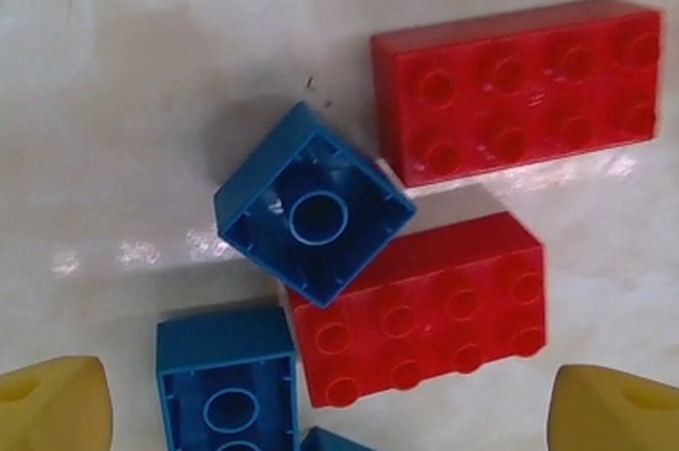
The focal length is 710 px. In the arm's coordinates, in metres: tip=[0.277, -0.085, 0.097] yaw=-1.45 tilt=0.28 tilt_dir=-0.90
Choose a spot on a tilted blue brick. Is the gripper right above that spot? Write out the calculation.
Tilted blue brick: pixel (314, 201)
Where the gripper would land: (259, 210)
Gap right in the image ≈ 0.012 m
Gap up in the image ≈ 0.001 m
Image right, in the arm's axes = (cos(yaw), sin(yaw)) = (cos(-1.45), sin(-1.45)) = (0.121, -0.993)
Image up, in the arm's axes = (-sin(yaw), cos(yaw)) = (0.993, 0.121)
Move = gap right × image right + gap up × image up = 0.012 × (0.121, -0.993) + 0.001 × (0.993, 0.121) = (0.002, -0.012) m
Goal = tip + move = (0.277, -0.085) + (0.002, -0.012) = (0.279, -0.097) m
Distance to move = √(0.002² + (-0.012)²) = 0.012 m
Lined up (within 0.02 m)? 0.012 < 0.02, so yes
